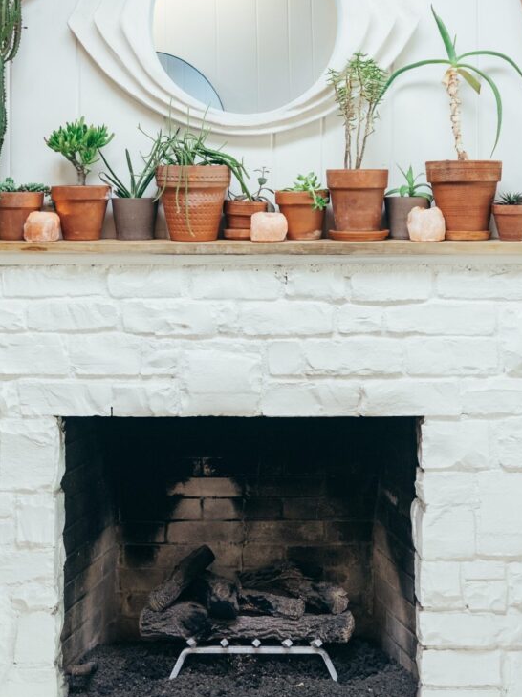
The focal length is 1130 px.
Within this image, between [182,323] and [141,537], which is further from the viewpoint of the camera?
[141,537]

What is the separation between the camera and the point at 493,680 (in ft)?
8.82

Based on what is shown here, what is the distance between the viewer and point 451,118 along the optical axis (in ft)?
8.69

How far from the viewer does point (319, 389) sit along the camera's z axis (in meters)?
2.64

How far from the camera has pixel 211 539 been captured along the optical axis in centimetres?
310

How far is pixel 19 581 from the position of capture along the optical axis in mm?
2674

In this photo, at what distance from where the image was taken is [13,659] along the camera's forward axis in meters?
2.68

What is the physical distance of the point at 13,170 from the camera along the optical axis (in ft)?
9.01

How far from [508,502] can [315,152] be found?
95 centimetres

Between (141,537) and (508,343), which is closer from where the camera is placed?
(508,343)

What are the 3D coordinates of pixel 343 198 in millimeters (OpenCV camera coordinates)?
(188, -343, 2594)

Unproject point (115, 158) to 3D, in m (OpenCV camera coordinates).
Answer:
(-0.35, -0.46, 2.74)

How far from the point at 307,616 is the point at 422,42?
57.6 inches

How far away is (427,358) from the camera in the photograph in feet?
8.67

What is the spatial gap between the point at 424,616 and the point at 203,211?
3.57ft

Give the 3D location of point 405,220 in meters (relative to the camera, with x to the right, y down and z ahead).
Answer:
(0.34, -0.30, 2.64)

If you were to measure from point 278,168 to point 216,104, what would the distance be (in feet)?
0.70

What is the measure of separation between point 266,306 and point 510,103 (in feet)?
2.54

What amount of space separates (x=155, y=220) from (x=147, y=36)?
43cm

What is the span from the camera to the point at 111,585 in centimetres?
311
